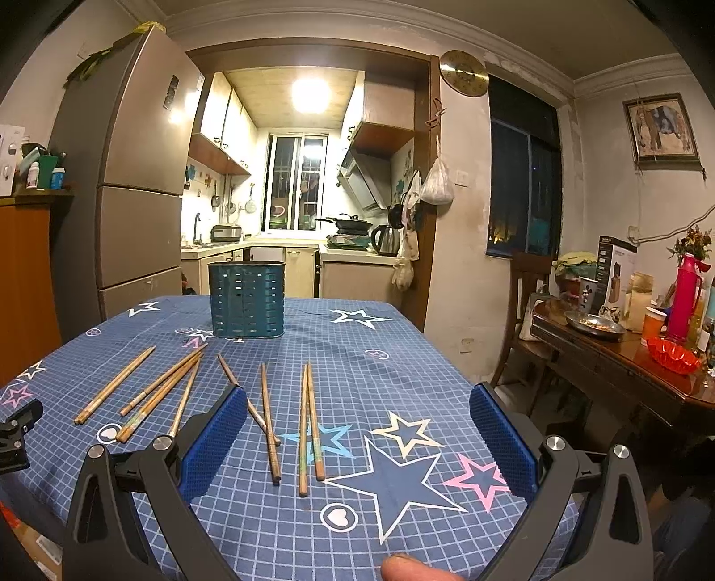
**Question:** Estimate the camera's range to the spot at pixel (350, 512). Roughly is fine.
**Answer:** about 0.17 m

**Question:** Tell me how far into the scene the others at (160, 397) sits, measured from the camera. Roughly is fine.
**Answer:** about 0.26 m

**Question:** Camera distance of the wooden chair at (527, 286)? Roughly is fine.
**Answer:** about 1.55 m

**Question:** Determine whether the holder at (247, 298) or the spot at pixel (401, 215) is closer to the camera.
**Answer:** the holder at (247, 298)

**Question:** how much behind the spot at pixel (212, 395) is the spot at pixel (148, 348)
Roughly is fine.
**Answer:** about 0.09 m

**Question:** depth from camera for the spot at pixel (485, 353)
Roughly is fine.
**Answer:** about 1.67 m

